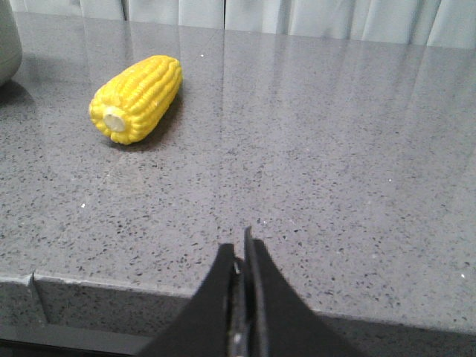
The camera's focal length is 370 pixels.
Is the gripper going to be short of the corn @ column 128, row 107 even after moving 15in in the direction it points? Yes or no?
No.

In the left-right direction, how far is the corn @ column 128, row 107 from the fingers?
Left 0.086m.

